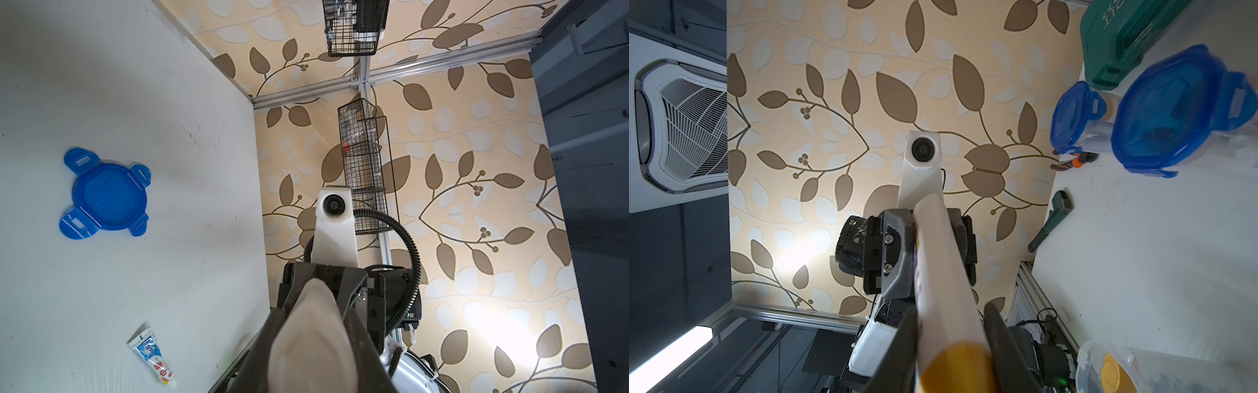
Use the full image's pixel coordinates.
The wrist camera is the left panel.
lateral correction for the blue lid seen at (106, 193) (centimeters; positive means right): -27
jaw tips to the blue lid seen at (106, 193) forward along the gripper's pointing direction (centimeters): 19
